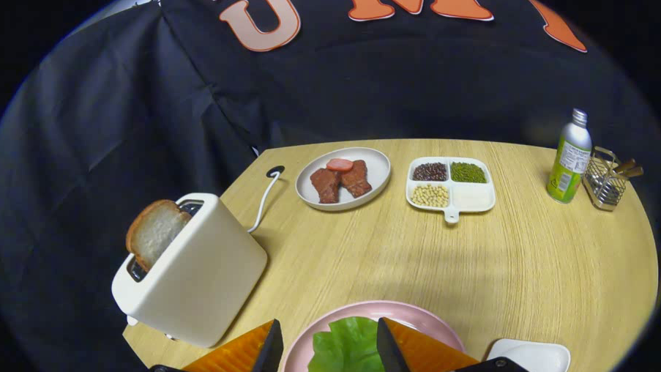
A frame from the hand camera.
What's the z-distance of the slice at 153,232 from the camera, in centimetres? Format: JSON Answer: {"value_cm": 22}
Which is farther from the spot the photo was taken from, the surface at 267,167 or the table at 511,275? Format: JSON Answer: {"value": "surface at 267,167"}
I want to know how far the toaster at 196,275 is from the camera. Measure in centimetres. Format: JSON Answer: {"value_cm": 24}
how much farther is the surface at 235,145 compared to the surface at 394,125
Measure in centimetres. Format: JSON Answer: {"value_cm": 31}
